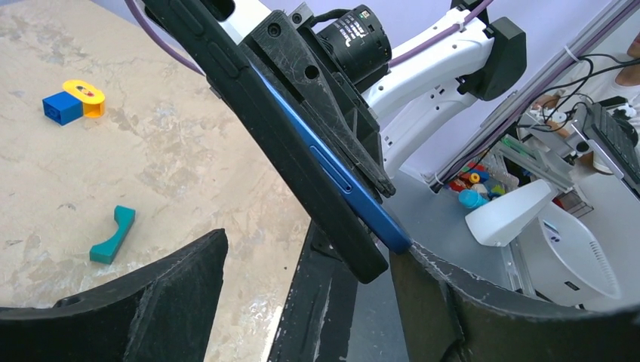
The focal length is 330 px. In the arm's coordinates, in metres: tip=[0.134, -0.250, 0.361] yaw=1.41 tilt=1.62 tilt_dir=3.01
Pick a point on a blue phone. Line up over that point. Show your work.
Blue phone: at (365, 207)
Going straight down, the gripper lands: below the image
Offset right in the image ~ 0.003 m
Offset up in the image ~ -0.017 m (measured parallel to the ground, though from here the point appears above the landing spot)
Image right, in the arm's axes = (cos(yaw), sin(yaw)) = (cos(1.41), sin(1.41)) = (0.160, 0.987)
Image up, in the arm's axes = (-sin(yaw), cos(yaw)) = (-0.987, 0.160)
Move = offset right * image right + offset up * image up = 0.003 * (0.160, 0.987) + (-0.017) * (-0.987, 0.160) = (0.017, 0.000) m
Target = tip + move = (0.134, -0.250) + (0.017, 0.000) = (0.151, -0.250) m
Length of the move = sqrt(0.017**2 + 0.000**2) = 0.017 m
Lined up before moving (within 0.02 m)? 0.017 < 0.02, so yes
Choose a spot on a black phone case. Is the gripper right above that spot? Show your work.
Black phone case: at (189, 23)
Going straight down, the gripper lands: below the image
Offset right in the image ~ -0.064 m
Offset up in the image ~ 0.004 m
Image right, in the arm's axes = (cos(yaw), sin(yaw)) = (cos(1.41), sin(1.41)) = (0.160, 0.987)
Image up, in the arm's axes = (-sin(yaw), cos(yaw)) = (-0.987, 0.160)
Move = offset right * image right + offset up * image up = -0.064 * (0.160, 0.987) + 0.004 * (-0.987, 0.160) = (-0.014, -0.063) m
Target = tip + move = (0.134, -0.250) + (-0.014, -0.063) = (0.120, -0.313) m
Length of the move = sqrt((-0.014)**2 + (-0.063)**2) = 0.065 m
Lined up (within 0.02 m)? 0.065 >= 0.02, so no
